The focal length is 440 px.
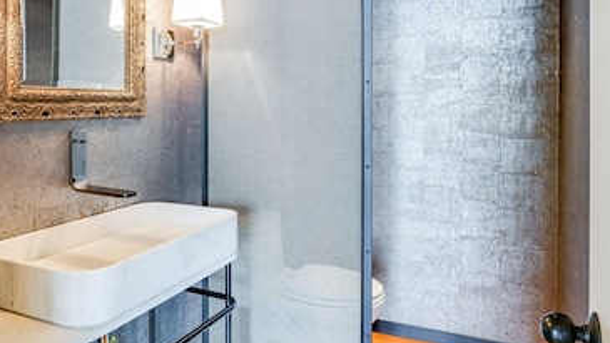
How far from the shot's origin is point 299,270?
1870mm

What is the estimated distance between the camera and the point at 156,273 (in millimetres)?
1239

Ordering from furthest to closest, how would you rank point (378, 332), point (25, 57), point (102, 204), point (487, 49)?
point (378, 332) > point (487, 49) > point (102, 204) > point (25, 57)

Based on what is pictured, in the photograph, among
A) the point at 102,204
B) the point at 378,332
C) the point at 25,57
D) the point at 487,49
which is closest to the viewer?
the point at 25,57

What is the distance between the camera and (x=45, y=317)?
108cm

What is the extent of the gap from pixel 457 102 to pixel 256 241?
4.56 feet

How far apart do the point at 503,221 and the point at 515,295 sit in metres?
0.40

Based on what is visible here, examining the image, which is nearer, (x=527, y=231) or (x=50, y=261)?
(x=50, y=261)

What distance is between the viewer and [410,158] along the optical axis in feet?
8.66

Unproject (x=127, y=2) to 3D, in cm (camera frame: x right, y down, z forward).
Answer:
(-67, -64, 160)

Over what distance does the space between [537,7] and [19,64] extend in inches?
94.0

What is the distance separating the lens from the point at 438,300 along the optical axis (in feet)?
8.79

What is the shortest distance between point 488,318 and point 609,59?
2.21 meters

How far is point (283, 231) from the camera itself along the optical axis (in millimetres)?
1886

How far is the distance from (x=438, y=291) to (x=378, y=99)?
1175mm

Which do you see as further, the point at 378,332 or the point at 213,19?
the point at 378,332

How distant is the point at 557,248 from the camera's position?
2.41m

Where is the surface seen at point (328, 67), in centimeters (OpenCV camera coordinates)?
(9, -42, 172)

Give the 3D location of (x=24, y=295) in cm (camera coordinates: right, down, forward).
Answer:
(-68, 29, 109)

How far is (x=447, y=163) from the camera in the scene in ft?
8.41

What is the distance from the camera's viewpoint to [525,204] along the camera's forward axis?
244cm

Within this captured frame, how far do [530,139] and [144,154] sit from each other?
1949mm

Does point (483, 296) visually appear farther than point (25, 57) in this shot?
Yes
